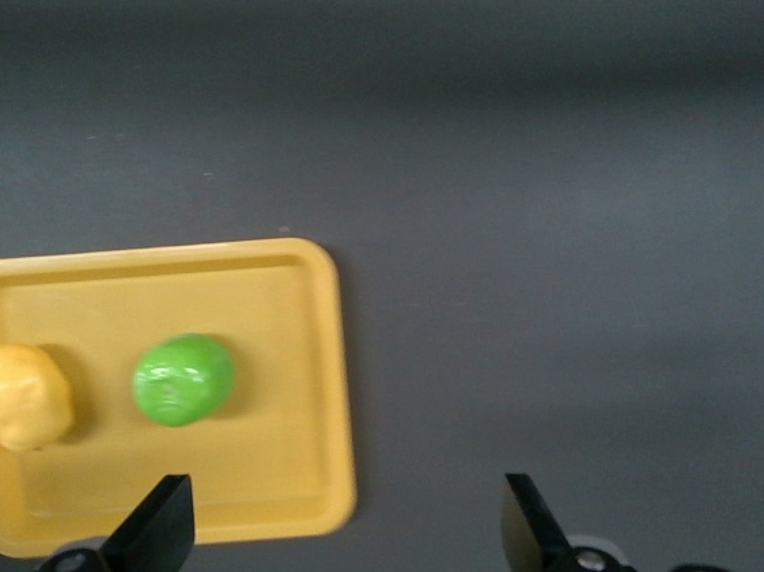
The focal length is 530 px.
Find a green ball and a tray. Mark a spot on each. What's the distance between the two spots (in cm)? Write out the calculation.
Green ball: pixel (185, 377), depth ≈ 40.9 cm
Tray: pixel (267, 461), depth ≈ 47.4 cm
Gap in the image plane ≈ 9.9 cm
Depth gap = 47.4 - 40.9 = 6.5 cm
Distance = sqrt(gap in the image plane^2 + depth gap^2) = sqrt(9.9^2 + 6.5^2) = 11.8 cm
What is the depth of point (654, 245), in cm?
47.1
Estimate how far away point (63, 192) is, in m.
0.447
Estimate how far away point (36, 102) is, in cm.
44.0
